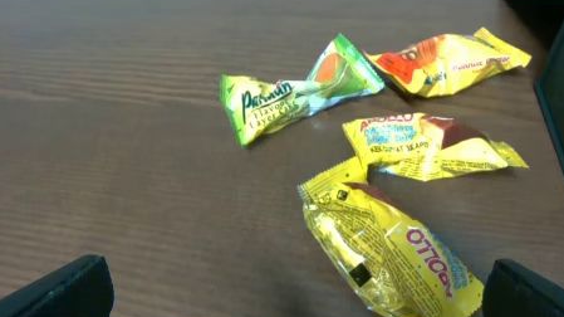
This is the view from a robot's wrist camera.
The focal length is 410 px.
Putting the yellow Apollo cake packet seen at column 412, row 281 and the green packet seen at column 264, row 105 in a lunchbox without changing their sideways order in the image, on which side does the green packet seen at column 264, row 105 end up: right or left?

left

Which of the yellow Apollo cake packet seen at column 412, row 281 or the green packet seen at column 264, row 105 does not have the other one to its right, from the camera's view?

the yellow Apollo cake packet

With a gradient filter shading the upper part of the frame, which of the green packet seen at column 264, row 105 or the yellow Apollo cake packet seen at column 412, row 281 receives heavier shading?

the green packet

